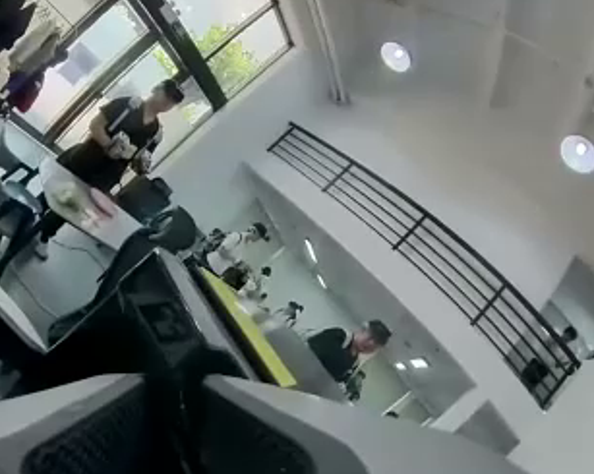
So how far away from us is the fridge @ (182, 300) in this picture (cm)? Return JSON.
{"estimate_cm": 10.4}
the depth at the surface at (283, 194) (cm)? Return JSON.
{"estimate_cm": 530.8}
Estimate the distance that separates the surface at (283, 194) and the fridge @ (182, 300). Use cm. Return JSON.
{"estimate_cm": 526.5}
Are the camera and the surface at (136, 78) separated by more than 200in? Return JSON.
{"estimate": false}
